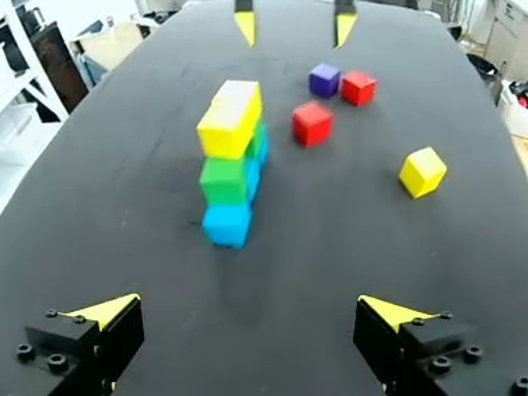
Input: If the yellow cube near column 422, row 172 rolls and bumps the blue cube near column 226, row 221, does the blue cube near column 226, row 221 get pushed right or left as the camera sees it?
Output: left
Input: To blur out the yellow cube near column 422, row 172 for privacy, which half of the image should I blur, right or left?
Output: right
Input: If the wrist rolled 180 degrees so the camera is upside down, would the red cube near column 313, row 122 show up to the right or left of the blue cube near column 226, row 221?
Output: left
